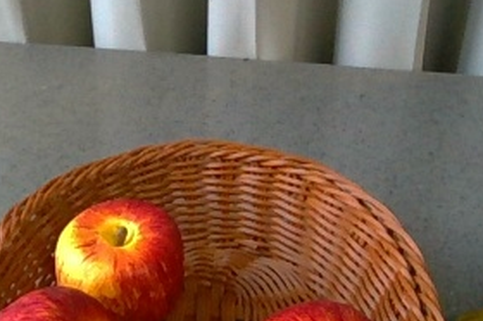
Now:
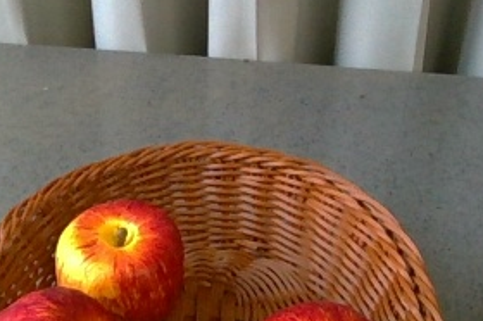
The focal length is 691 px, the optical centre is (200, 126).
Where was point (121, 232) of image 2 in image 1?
[121, 231]
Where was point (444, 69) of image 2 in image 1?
[443, 68]
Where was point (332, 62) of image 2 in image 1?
[331, 61]
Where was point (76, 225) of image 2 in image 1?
[76, 224]
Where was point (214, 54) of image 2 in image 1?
[214, 53]
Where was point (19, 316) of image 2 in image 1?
[19, 316]
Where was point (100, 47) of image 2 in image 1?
[99, 46]
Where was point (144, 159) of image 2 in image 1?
[143, 158]
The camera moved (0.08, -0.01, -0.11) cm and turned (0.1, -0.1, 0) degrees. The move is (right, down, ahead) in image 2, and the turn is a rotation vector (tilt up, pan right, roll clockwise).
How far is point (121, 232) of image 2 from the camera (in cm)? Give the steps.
Same point in image 1: (121, 231)
Lens distortion: small
Corrected for the turn = (121, 231) rotated by (-0.1, 0.1, 0) degrees = (122, 232)
Shift in x = 122 - 121 = 1 px, too small to triangulate
Depth by eye ≈ 35.5 cm
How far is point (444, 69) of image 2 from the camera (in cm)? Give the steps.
Same point in image 1: (443, 68)
Lens distortion: small
Corrected for the turn = (443, 68) rotated by (-0.1, 0.1, 0) degrees = (444, 69)
Shift in x = 444 - 444 = 0 px, too small to triangulate
Depth by eye ≈ 71.1 cm
